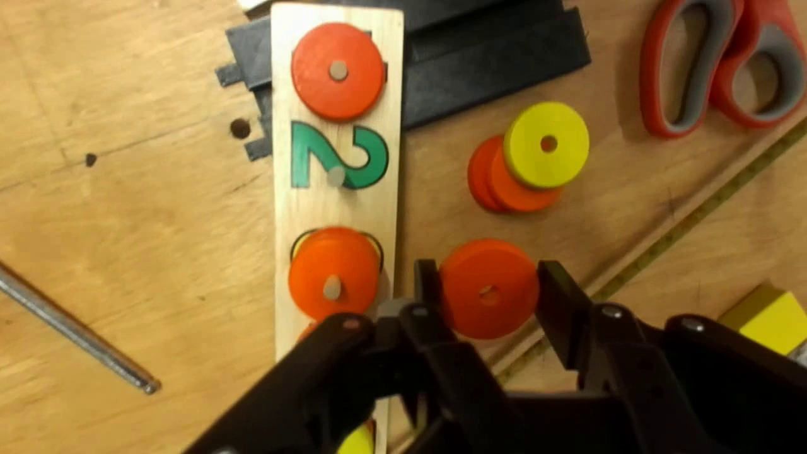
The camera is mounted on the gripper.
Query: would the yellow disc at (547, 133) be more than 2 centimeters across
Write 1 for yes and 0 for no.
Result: 1
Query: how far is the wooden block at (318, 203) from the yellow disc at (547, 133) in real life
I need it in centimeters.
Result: 10.3 centimeters
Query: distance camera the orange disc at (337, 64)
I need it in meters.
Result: 0.179 meters
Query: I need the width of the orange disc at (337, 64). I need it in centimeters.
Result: 3.6 centimeters
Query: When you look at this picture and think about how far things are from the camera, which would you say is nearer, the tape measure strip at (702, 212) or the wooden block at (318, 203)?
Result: the wooden block
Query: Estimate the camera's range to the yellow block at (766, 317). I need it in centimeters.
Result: 23.5 centimeters
